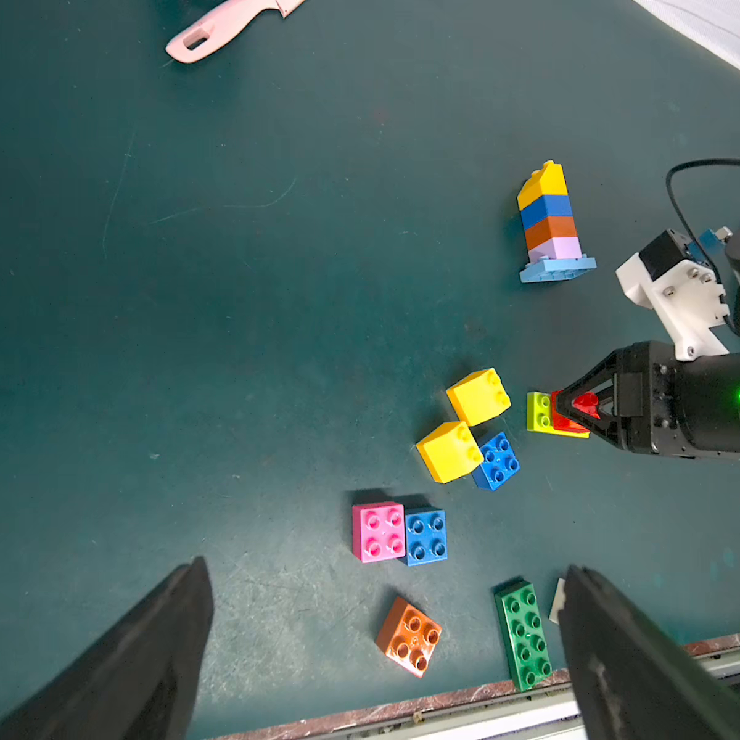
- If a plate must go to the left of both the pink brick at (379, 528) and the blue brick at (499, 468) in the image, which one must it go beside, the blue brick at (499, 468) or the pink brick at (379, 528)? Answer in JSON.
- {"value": "the pink brick"}
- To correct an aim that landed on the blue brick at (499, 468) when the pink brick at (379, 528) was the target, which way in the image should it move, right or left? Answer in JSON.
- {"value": "left"}
